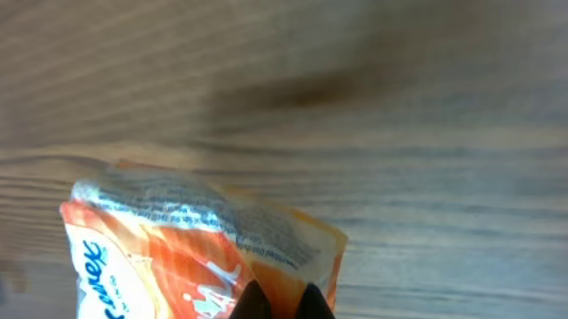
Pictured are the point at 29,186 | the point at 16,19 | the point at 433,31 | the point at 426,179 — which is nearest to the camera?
the point at 433,31

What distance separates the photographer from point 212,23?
16.3 cm

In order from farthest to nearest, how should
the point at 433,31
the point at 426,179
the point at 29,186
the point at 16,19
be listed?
the point at 29,186, the point at 16,19, the point at 426,179, the point at 433,31

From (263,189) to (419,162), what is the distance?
0.214ft

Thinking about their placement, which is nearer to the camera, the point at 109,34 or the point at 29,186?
the point at 109,34

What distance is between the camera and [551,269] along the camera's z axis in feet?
0.523

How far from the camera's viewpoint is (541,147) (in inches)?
5.62

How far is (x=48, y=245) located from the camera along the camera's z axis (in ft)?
0.833

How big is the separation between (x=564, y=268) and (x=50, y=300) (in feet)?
0.909

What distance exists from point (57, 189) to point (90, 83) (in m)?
0.069

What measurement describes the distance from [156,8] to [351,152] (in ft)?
0.306

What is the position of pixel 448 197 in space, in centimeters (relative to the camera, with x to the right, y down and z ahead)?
(6.0, 1.4, 16.1)

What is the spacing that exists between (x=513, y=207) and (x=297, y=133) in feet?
0.269

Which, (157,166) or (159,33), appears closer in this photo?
(159,33)

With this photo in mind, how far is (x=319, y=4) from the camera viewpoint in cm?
14.7

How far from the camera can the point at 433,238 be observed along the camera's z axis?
17.0cm

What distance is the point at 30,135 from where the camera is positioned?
22.0 centimetres

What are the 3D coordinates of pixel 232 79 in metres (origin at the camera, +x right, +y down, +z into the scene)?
(-0.020, -0.031, 0.170)

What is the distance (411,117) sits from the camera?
153 mm

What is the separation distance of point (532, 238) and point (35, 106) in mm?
222

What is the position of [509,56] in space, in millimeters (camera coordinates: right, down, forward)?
(70, -32, 135)

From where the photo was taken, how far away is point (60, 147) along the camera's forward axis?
21.7 centimetres

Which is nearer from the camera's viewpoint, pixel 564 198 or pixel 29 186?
pixel 564 198
